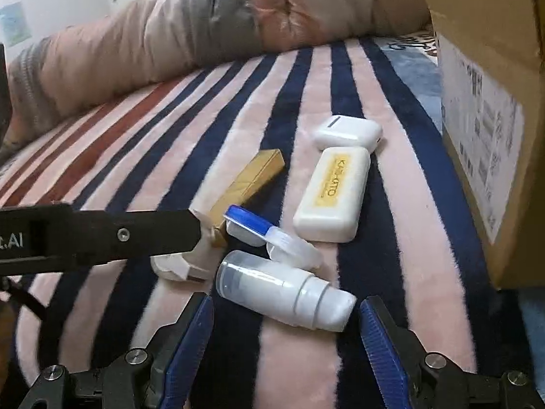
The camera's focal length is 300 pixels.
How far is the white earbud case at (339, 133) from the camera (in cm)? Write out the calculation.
Actual size: about 5.4 cm
Edges: (314, 132), (382, 135)
Size in pixels = sqrt((382 - 314)^2 + (135 - 132)^2) = 68 px
Depth = focal length * actual size / size in pixels = 300 * 5.4 / 68 = 23.8 cm
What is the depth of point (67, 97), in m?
0.566
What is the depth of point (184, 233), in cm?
12.6
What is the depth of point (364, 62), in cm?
40.7
